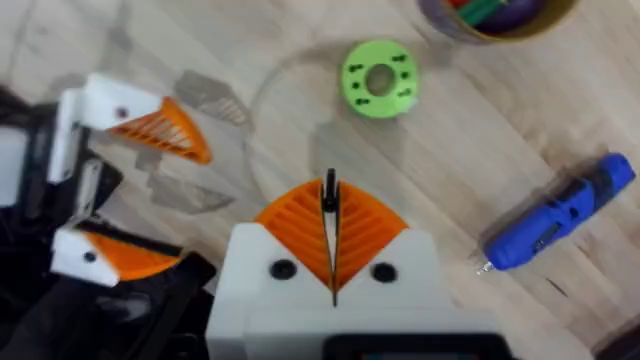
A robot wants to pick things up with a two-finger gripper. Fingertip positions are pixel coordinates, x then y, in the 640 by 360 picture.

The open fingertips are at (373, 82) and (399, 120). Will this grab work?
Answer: Yes

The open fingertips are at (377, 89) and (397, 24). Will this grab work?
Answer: No

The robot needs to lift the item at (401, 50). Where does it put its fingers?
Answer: [[363, 121], [377, 81]]

